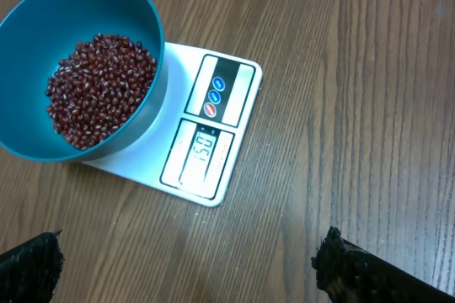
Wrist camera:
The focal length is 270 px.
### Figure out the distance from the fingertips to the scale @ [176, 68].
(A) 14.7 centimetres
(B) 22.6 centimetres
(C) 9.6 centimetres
B

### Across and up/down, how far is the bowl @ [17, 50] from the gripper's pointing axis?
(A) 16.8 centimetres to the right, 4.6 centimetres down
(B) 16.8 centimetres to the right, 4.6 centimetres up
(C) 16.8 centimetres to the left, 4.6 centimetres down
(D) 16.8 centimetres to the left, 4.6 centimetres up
D

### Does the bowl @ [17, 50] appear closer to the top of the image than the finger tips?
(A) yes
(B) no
A

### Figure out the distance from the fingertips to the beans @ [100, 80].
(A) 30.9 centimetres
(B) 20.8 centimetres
B

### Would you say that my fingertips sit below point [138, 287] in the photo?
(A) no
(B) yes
A

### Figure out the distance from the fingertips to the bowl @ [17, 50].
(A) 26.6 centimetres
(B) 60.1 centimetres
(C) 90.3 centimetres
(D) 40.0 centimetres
A

